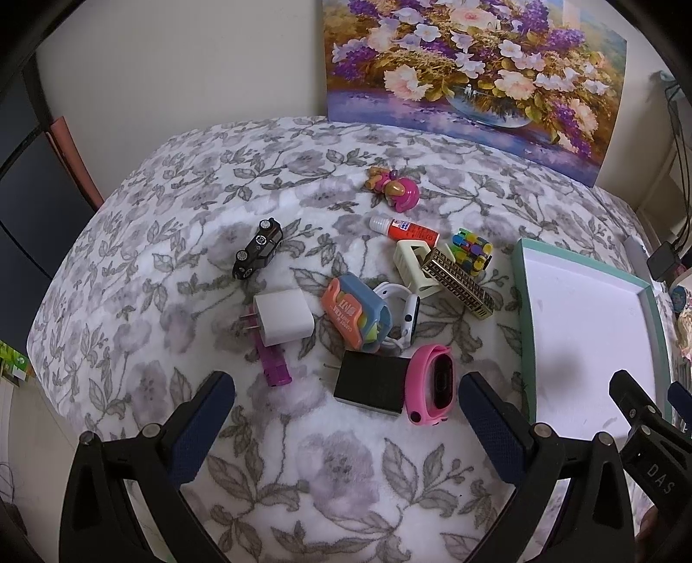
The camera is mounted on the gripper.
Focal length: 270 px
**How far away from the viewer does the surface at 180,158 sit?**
About 444 mm.

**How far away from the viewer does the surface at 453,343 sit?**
About 219 mm.

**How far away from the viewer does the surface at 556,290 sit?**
About 234 mm.

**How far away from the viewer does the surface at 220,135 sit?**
About 476 mm.

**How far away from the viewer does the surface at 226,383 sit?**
About 97 mm.

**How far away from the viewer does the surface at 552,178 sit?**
About 348 mm.

